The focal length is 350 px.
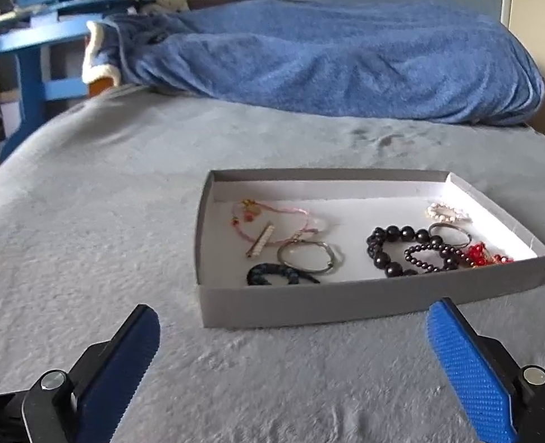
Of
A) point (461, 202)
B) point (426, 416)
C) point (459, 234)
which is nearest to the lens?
point (426, 416)

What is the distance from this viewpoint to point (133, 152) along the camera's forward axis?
0.491 meters

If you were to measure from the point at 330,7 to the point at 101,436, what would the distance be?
1284 mm

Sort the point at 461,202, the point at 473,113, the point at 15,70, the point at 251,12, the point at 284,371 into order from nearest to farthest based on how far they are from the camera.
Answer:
the point at 284,371 → the point at 461,202 → the point at 473,113 → the point at 251,12 → the point at 15,70

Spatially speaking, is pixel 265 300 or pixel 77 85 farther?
pixel 77 85

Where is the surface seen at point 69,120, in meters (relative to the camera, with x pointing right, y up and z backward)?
(-0.373, 0.179, -0.533)

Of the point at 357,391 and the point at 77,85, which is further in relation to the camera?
the point at 77,85

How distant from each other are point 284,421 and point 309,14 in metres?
1.143

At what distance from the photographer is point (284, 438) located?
149 millimetres

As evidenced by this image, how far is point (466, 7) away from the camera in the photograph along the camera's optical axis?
1.427 meters

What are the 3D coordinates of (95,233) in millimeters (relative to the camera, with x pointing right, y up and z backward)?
(-169, -13, -299)

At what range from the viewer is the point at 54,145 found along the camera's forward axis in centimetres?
45.7

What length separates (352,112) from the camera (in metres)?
0.860

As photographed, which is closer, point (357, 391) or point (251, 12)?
point (357, 391)

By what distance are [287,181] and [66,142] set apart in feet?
1.214

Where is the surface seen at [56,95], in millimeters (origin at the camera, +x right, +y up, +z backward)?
(-1115, 625, -1430)

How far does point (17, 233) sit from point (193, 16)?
1089 millimetres

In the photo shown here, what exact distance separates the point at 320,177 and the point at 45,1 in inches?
66.83

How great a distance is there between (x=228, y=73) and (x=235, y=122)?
0.276 metres

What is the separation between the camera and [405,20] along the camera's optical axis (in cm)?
95.8

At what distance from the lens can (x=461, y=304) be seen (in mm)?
231

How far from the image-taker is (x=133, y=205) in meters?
0.354

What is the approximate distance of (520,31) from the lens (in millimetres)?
1350
